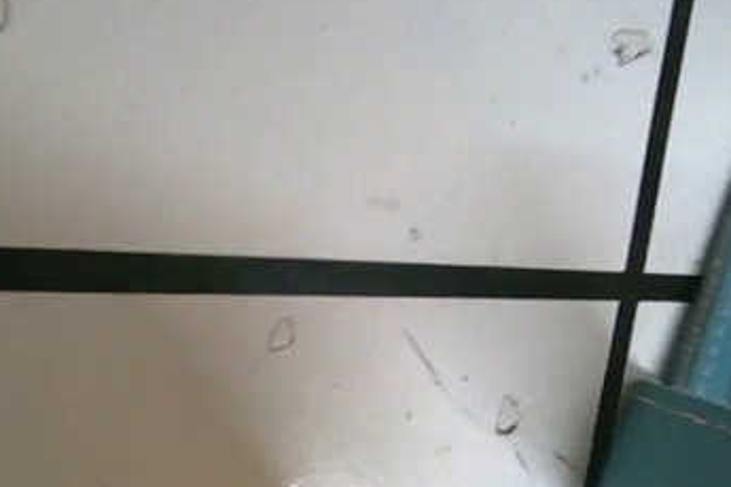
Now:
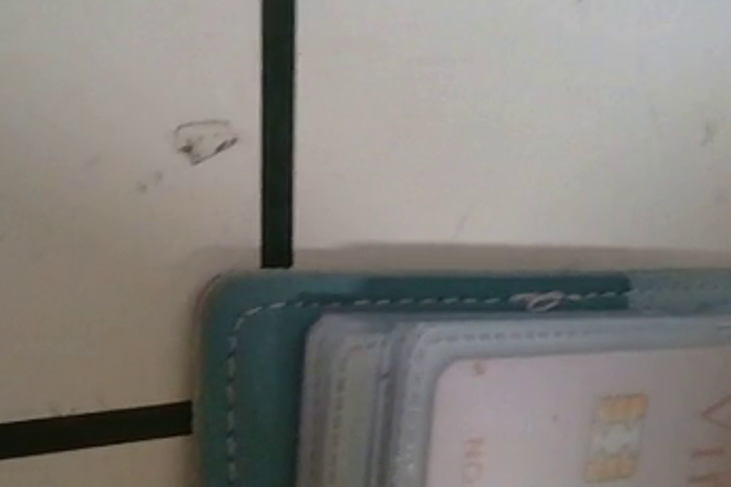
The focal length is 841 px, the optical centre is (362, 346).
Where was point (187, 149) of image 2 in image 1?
[617, 52]
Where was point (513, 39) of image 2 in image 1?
out of view
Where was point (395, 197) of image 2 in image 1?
out of view
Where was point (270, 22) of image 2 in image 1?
out of view
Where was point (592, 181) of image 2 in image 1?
out of view
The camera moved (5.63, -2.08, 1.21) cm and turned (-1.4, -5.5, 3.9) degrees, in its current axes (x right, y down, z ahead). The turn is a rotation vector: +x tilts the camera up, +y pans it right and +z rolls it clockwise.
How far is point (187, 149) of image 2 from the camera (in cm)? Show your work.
Match in image 1: (617, 52)
Lens distortion: small
Without the rotation = (617, 52) rotated by (1.4, 5.5, -3.9) degrees = (688, -2)
Shift in x = 688 - 187 = 501 px
Pixels from centre = 688 - 362 = 326 px
Depth = (focal length · move right - pixels from centre · move ahead) / shift = (841 · 5.63 - 326 · 1.21) / 501 = (4734.83 - 394.46) / 501 = 4340.37 / 501 = 8.7 cm
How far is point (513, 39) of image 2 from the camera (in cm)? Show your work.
Match in image 1: out of view, so can't triangulate
Estimated depth ≈ 10.0 cm
